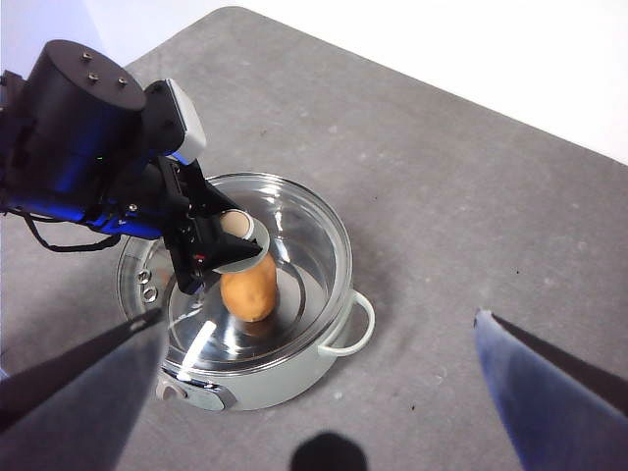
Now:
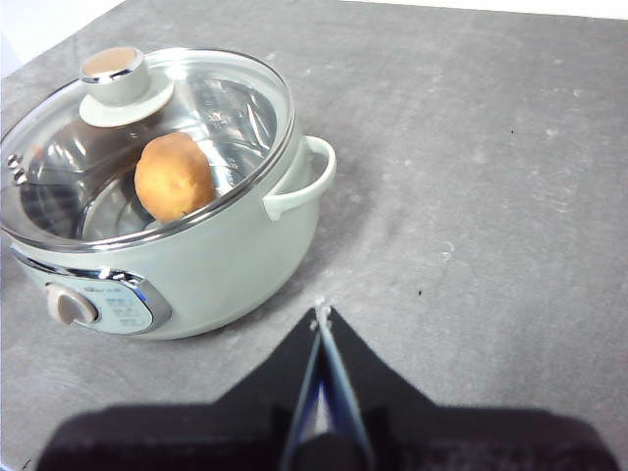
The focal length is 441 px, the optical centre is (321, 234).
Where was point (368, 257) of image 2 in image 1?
[380, 365]
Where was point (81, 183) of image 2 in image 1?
hidden
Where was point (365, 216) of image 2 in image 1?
[385, 325]
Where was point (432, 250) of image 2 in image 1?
[430, 371]
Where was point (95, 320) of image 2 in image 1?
[184, 398]
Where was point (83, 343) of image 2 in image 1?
hidden
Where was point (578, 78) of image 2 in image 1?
[586, 229]
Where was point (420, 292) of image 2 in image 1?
[413, 407]
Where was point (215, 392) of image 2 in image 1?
[252, 454]
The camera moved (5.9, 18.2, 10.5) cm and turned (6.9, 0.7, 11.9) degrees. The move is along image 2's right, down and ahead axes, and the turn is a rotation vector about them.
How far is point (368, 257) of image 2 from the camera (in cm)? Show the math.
Match in image 1: (380, 365)
Lens distortion: small
Without the rotation = (380, 365) rotated by (-6.9, -0.7, -11.9) degrees = (409, 409)
Disparity in y = 409 - 257 = 152 px
Pixels from centre = 409 - 234 = 175 px
Depth = (focal length * move down - pixels from centre * move ahead) / disparity = (441 * 18.2 - 175 * 10.5) / 152 = (8026.2 - 1837.5) / 152 = 6188.7 / 152 = 40.7 cm
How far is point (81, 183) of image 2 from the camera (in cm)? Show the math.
Match in image 1: hidden, so can't triangulate
Depth by eye: about 39.9 cm
